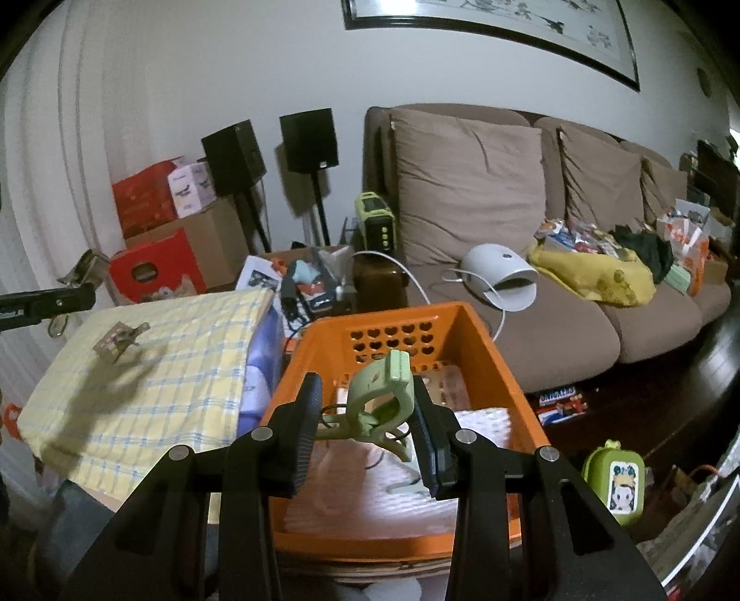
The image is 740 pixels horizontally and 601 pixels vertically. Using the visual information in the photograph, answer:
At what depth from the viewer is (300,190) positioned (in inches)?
43.43

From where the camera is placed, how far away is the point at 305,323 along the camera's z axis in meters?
0.679

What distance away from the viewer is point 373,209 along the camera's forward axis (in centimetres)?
52.8

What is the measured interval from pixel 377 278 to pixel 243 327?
23.1 cm

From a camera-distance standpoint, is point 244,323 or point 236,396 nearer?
point 236,396

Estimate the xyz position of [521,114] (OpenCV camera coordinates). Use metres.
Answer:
(0.640, -0.770, 0.819)

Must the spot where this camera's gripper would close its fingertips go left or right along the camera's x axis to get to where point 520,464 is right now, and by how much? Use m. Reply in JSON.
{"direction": "right", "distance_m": 0.045}

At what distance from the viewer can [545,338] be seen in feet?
1.763

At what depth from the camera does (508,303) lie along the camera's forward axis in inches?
24.22

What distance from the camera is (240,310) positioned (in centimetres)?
40.1

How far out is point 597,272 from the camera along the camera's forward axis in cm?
57.8

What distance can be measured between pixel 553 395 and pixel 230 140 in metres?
1.347

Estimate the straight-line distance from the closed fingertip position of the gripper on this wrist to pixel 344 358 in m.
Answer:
0.314

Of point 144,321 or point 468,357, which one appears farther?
point 144,321

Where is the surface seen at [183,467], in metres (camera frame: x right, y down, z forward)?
(-0.050, 0.045, 0.058)

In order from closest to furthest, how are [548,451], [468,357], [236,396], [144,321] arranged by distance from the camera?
[548,451] < [236,396] < [468,357] < [144,321]

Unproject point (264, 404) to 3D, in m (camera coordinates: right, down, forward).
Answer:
(-0.113, 0.112, 0.300)

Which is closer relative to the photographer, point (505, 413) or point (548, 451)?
point (548, 451)

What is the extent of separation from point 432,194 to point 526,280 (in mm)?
363

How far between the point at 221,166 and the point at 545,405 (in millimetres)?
1324

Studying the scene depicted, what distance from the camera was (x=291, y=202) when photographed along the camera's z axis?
1129 mm

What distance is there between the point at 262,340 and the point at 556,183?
1.099m

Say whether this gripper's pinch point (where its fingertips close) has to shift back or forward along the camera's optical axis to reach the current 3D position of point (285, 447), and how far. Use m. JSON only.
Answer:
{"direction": "back", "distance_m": 0.055}

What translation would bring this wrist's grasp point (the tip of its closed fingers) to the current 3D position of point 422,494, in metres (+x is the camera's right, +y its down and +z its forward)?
(0.049, 0.122, 0.069)

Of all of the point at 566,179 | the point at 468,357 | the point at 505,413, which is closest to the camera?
the point at 505,413

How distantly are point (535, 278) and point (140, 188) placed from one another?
1.180 meters

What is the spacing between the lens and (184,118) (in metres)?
0.837
